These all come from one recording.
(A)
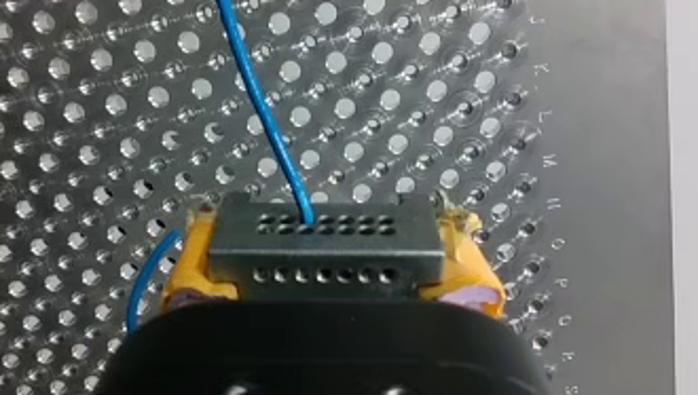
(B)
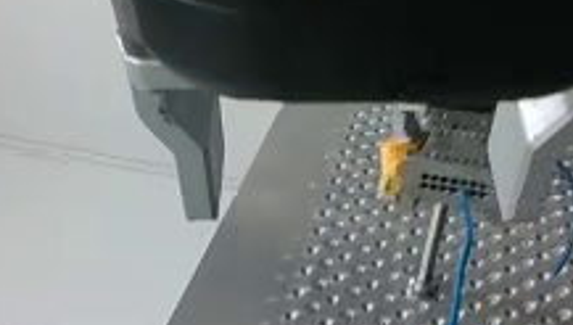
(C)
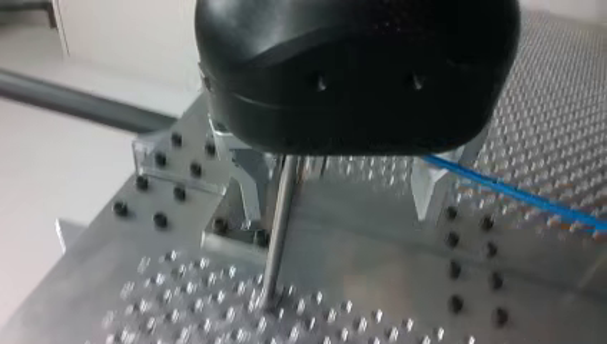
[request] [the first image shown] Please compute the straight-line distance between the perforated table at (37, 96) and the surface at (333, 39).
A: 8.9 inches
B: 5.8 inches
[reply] B
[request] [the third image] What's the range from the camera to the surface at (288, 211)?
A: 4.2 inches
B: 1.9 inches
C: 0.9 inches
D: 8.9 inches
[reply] D
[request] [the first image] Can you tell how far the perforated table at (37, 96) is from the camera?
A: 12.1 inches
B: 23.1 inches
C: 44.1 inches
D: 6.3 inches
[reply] A
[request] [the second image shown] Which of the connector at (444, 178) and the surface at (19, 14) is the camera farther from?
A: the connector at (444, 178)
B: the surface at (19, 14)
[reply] B
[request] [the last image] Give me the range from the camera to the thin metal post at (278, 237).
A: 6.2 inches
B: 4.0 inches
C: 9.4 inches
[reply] C
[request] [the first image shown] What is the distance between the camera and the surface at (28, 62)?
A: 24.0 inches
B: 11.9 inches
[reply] B
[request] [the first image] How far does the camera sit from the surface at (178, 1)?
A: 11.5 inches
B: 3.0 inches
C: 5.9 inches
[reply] A
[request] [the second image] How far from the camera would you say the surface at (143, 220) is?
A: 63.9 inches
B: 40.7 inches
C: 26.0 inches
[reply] A
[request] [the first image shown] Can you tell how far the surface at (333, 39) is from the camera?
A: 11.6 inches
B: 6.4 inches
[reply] A
